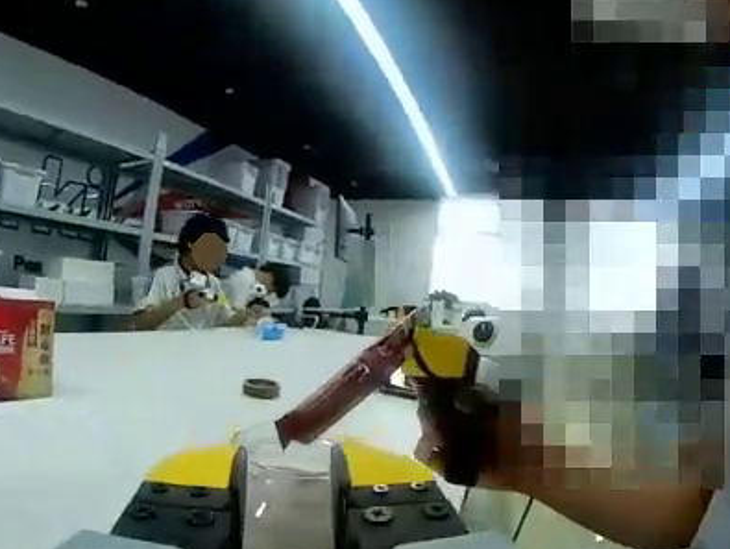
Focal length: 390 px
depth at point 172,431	0.50 meters
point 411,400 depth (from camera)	0.88 meters
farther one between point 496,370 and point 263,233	point 263,233
